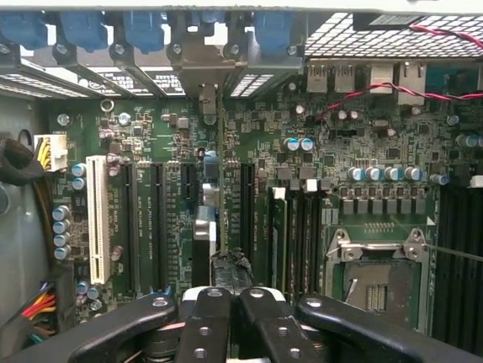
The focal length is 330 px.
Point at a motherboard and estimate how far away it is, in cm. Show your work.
Location: (323, 196)
Edge pixels: (54, 193), (439, 205)
Apparent size = √((439 - 54)² + (205 - 193)²) = 385 px
Actual size ≈ 27.4 cm
Depth = focal length · actual size / apparent size = 330 · 27.4 / 385 = 23.5 cm
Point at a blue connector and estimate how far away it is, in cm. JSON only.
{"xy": [23, 28], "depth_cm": 10.4}
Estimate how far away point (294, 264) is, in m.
0.235
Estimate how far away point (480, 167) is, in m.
0.230
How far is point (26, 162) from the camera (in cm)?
18.5
